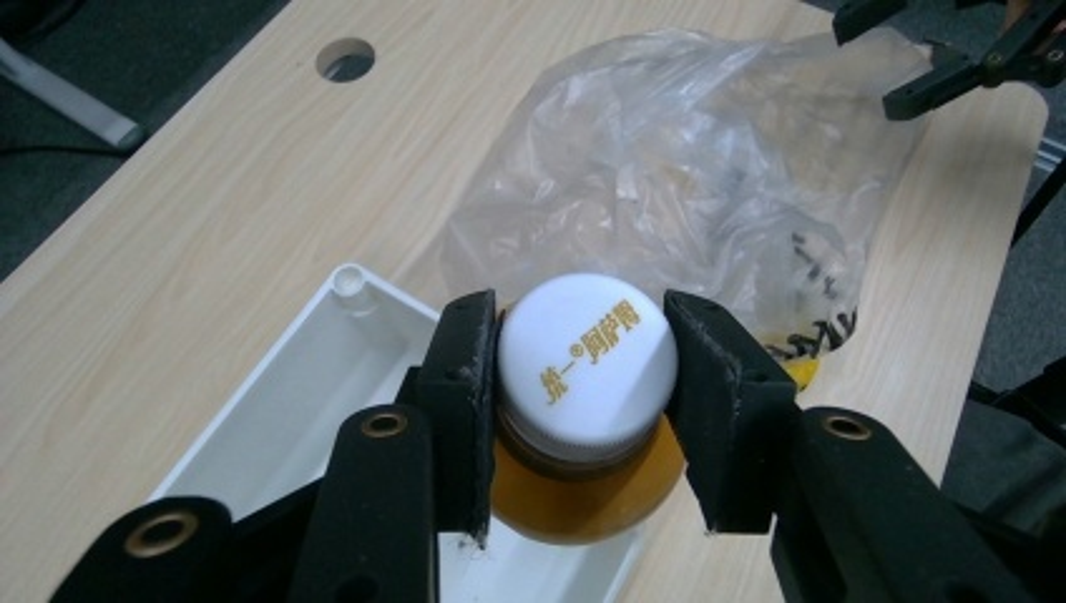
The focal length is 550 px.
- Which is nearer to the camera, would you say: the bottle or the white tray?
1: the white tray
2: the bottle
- 2
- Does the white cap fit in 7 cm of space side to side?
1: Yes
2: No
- 1
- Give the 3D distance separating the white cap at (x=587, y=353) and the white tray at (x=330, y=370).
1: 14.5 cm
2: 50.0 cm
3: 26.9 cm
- 3
